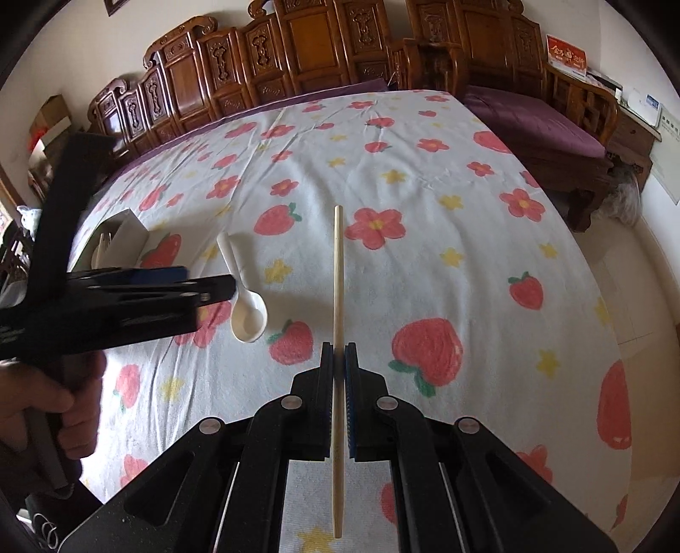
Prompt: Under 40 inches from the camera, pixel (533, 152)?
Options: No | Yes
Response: Yes

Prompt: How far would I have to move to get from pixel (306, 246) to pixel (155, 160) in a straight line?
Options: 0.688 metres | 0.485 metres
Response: 0.688 metres

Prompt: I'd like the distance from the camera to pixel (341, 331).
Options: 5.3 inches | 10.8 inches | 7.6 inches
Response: 5.3 inches

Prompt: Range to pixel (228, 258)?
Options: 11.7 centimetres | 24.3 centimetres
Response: 24.3 centimetres

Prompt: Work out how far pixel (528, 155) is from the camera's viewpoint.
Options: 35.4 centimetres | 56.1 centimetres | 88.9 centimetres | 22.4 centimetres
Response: 56.1 centimetres

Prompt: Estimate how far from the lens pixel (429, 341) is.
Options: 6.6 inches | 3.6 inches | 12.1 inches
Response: 6.6 inches

